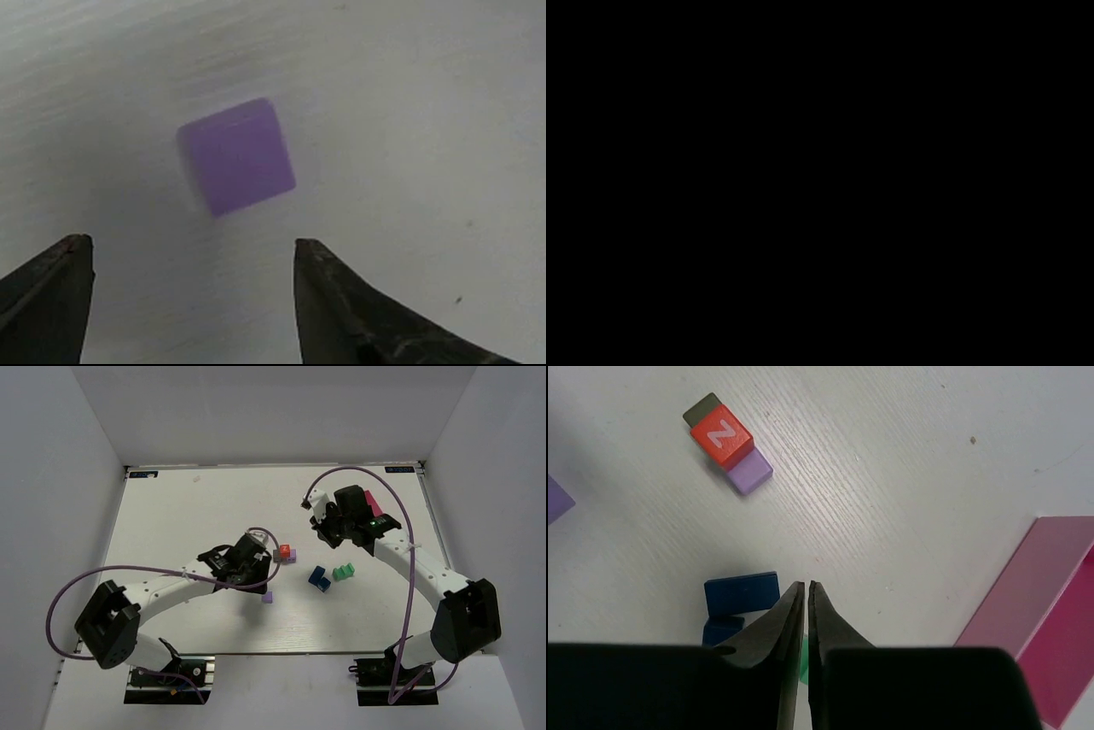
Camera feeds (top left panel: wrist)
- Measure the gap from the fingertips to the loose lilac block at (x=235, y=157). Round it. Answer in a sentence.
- From the end effector fingertips to the loose lilac block at (x=235, y=157) it is 0.06 m.
